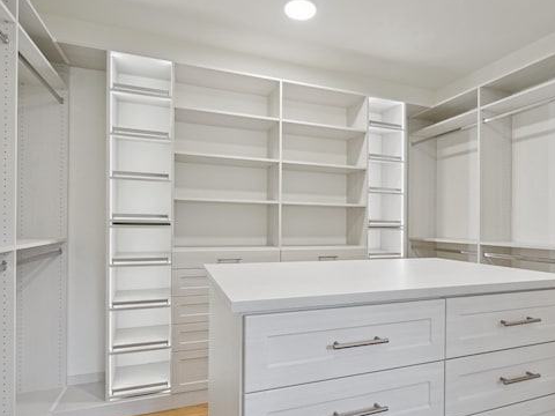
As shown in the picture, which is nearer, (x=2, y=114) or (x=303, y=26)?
(x=2, y=114)

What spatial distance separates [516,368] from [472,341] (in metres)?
0.23

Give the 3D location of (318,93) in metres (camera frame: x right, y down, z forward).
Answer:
(0.35, -0.97, 3.09)

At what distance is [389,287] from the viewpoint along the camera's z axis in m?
1.08

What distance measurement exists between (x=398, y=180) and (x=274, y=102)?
1.34 meters

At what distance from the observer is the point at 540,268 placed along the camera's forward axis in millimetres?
2648

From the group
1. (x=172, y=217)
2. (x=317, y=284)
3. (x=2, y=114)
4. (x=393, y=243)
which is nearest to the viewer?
(x=317, y=284)

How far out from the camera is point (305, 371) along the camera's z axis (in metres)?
0.94

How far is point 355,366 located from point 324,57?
107 inches

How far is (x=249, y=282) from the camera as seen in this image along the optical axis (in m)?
1.19

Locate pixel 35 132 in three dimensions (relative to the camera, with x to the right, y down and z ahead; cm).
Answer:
(-162, -51, 262)

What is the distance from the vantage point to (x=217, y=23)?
2668mm

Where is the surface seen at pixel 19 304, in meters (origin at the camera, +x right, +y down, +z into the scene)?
(-1.71, 0.65, 2.55)

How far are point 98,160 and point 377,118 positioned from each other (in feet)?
8.11

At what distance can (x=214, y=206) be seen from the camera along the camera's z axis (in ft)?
10.0

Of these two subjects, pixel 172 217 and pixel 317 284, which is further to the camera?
pixel 172 217

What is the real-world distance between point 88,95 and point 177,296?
1.61 m

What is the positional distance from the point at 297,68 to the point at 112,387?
284 cm

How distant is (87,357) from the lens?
2.74m

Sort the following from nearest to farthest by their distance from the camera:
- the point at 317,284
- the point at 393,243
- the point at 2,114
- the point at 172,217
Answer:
the point at 317,284 < the point at 2,114 < the point at 172,217 < the point at 393,243

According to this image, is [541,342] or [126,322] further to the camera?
[126,322]

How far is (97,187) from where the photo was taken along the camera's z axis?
111 inches

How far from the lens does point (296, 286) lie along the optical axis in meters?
1.12
